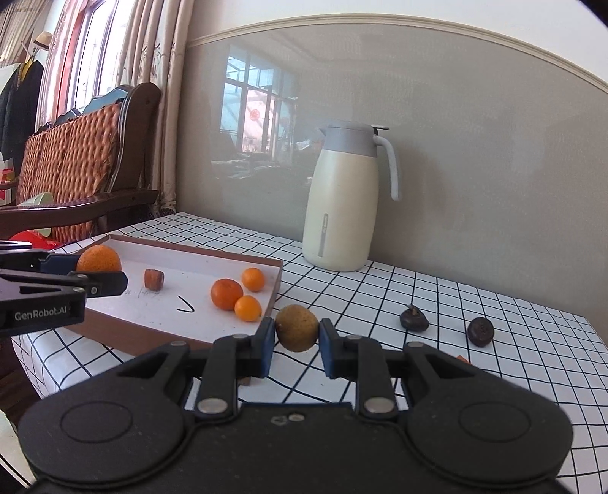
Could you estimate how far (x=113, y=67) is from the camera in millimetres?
1039

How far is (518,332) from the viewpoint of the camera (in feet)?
1.181

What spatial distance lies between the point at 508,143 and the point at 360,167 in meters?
0.336

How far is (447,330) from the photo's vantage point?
368mm

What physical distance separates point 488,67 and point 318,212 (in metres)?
0.497

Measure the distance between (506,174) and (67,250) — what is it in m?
0.930

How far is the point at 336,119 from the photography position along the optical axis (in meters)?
0.575

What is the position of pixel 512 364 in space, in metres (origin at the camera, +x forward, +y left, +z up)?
(0.287, -0.298, -0.147)

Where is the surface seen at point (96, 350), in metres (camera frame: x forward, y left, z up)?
(0.247, 0.225, -0.105)

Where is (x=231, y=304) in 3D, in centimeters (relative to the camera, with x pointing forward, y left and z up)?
(35.3, 8.3, -6.0)

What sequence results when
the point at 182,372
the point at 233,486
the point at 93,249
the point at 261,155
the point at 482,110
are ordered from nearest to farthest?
the point at 233,486 → the point at 182,372 → the point at 93,249 → the point at 482,110 → the point at 261,155

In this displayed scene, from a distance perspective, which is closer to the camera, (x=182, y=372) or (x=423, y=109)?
(x=182, y=372)

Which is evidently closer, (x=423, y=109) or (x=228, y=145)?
(x=423, y=109)

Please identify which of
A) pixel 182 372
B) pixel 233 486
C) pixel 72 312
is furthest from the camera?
pixel 72 312

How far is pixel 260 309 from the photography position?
0.348m

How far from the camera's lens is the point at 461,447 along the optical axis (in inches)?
1.52

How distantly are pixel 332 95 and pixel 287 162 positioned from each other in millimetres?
196

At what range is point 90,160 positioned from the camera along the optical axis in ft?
2.267

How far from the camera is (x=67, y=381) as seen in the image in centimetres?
19.6

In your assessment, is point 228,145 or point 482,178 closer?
point 482,178

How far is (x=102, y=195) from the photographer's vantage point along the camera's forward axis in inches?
25.11

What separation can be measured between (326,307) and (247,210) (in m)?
0.428

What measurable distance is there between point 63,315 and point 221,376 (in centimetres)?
11.2
